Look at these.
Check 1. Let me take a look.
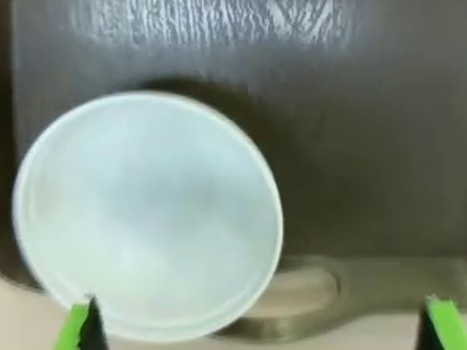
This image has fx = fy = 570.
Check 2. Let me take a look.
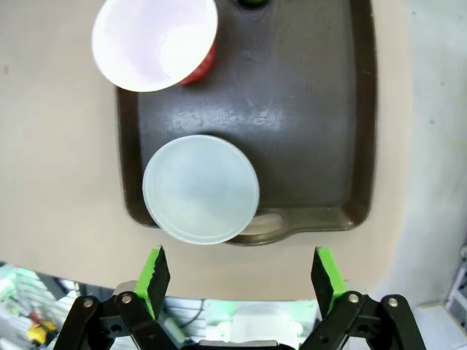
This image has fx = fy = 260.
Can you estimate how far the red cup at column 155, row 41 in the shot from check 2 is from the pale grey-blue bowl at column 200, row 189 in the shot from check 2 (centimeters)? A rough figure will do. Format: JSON {"answer_cm": 16}
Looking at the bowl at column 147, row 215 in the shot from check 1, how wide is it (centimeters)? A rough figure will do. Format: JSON {"answer_cm": 12}
